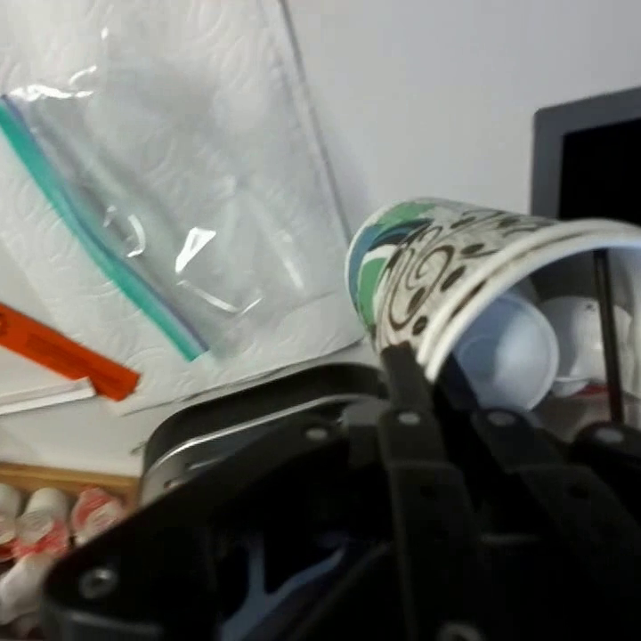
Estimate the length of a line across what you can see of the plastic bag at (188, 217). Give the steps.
Physical span ≈ 18.1 cm
Opposite edges: (86, 68), (265, 329)
Apparent span = √((265 − 86)² + (329 − 68)²) = 316 px
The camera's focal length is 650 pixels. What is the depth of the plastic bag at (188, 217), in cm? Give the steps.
Depth = focal length × physical span / apparent span = 650 × 18.1 / 316 = 37.2 cm
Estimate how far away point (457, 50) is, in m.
0.341
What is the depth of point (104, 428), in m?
0.456
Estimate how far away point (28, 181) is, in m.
0.350
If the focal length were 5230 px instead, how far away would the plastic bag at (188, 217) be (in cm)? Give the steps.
Depth = focal length × physical span / apparent span = 5230 × 18.1 / 316 = 299.6 cm
